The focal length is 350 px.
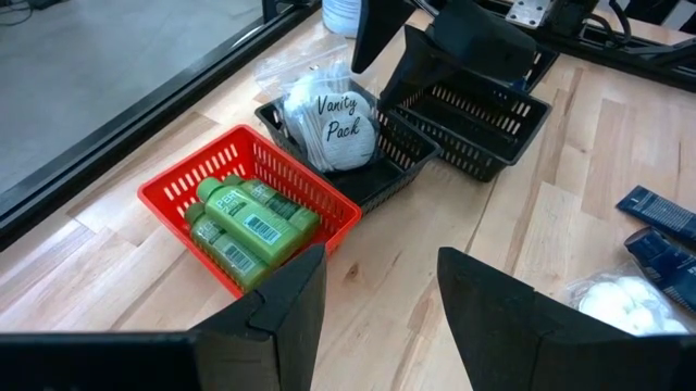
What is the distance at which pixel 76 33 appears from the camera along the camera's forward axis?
201.4 cm

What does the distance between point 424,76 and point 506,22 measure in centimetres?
7.3

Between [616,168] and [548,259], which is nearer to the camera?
[548,259]

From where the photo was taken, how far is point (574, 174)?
0.39m

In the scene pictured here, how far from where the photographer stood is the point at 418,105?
445mm

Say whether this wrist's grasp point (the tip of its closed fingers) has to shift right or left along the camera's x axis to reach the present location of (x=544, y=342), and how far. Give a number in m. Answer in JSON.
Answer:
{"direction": "right", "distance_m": 0.021}

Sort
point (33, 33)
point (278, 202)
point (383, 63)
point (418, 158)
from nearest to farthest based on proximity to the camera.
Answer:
point (278, 202)
point (418, 158)
point (383, 63)
point (33, 33)

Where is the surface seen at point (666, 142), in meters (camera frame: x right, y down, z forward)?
(0.388, -0.069, 0.429)

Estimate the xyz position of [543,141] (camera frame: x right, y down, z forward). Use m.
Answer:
(0.231, -0.069, 0.421)

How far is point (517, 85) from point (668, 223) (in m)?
0.22

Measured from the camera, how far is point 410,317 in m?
0.29

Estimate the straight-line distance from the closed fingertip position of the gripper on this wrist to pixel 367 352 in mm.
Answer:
192

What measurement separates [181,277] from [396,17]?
290 millimetres

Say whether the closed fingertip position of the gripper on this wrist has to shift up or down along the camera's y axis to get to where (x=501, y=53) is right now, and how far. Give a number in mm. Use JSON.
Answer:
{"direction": "up", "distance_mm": 104}

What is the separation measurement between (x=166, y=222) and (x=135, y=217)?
92 millimetres

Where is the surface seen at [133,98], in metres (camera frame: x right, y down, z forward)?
(-1.082, -0.500, 1.735)

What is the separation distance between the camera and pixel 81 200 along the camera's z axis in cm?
34.2

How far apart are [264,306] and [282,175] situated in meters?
0.27

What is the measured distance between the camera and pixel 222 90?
448mm

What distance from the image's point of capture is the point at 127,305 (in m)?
0.29

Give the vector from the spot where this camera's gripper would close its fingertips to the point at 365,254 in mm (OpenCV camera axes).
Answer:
(4, 32, 213)

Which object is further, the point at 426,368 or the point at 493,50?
the point at 426,368

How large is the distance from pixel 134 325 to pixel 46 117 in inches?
74.67

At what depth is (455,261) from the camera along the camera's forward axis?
0.09m

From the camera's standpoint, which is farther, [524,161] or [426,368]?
[524,161]

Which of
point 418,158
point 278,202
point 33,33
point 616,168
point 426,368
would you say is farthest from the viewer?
point 33,33

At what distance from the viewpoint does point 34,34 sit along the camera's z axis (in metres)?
1.99
